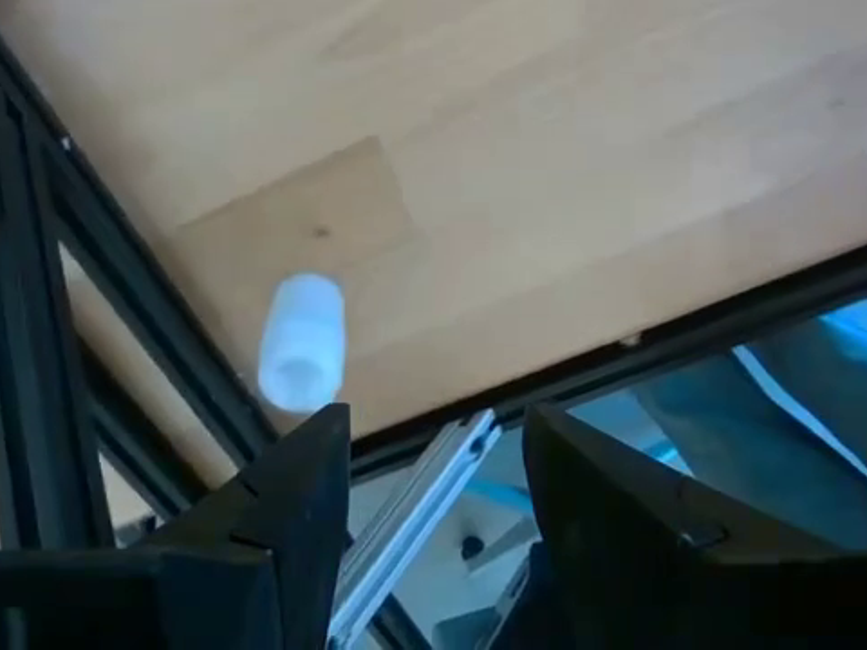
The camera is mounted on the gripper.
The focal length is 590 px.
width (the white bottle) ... 3.2 cm
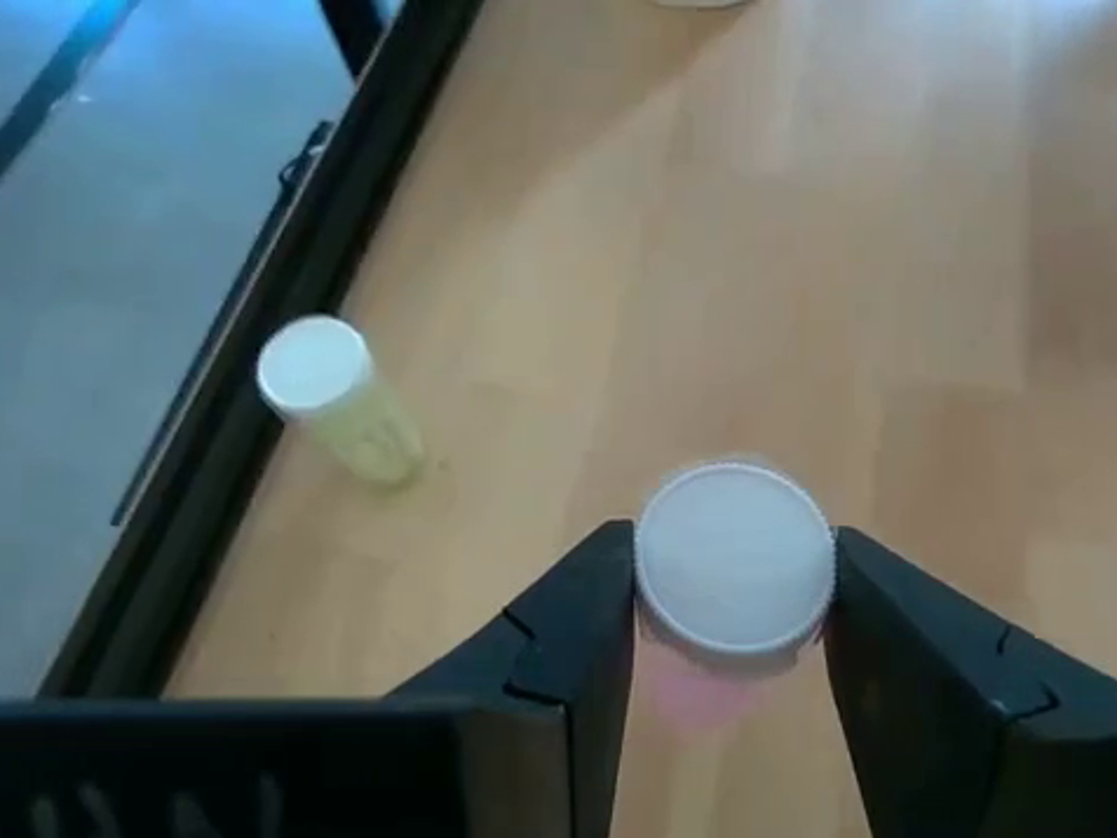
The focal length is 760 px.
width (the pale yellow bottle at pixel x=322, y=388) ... 2.4 cm
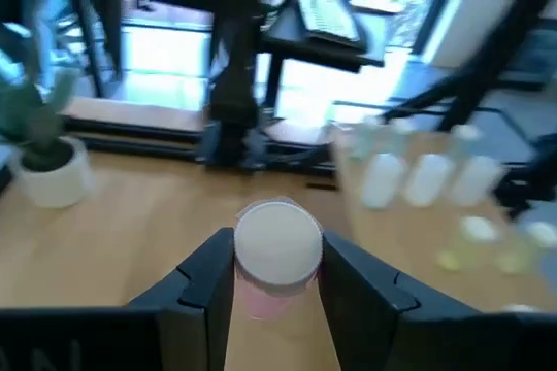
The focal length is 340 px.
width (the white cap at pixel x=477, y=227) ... 3.2 cm
